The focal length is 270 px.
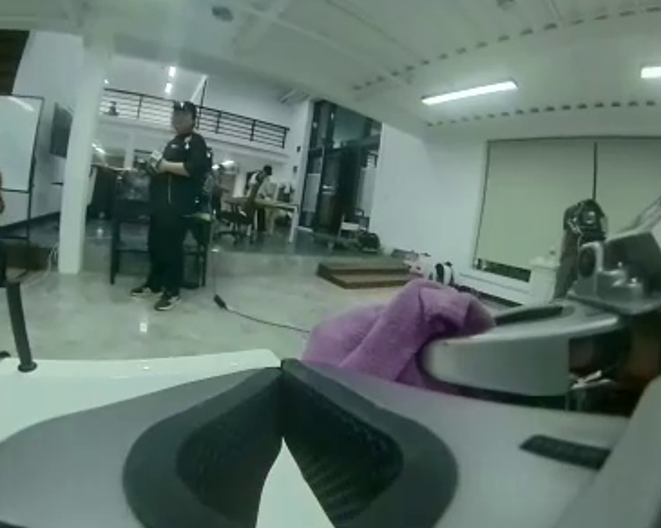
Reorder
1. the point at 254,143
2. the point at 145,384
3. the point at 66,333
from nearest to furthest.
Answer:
the point at 145,384 → the point at 66,333 → the point at 254,143

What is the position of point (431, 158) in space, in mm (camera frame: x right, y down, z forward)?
(1799, -1775, 4528)

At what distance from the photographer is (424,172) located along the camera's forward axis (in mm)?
4650

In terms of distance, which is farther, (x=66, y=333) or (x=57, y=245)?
(x=57, y=245)

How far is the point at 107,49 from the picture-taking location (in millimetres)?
1603

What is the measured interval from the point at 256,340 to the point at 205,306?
2.097 ft

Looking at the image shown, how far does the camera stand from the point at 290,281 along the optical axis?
339.9 cm

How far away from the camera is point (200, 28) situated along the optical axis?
196.8 cm

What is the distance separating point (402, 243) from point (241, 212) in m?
2.880

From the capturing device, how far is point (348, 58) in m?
2.648

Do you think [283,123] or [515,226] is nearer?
[515,226]

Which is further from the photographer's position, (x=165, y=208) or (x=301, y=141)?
(x=301, y=141)

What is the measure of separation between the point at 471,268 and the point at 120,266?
15.379ft

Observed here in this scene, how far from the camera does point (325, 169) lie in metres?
5.311

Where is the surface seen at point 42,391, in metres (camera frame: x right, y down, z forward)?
(-0.507, 0.262, 0.318)

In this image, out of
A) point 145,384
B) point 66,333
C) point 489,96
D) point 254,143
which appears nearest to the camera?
point 145,384

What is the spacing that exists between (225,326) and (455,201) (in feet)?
12.843

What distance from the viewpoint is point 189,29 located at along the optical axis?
1.970 meters

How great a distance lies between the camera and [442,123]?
4.299 meters

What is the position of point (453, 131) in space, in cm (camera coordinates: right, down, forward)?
(211.3, -212.6, 419.0)

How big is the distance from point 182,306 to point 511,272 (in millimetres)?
4201

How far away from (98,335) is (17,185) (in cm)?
157.5

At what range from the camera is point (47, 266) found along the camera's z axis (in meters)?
1.737
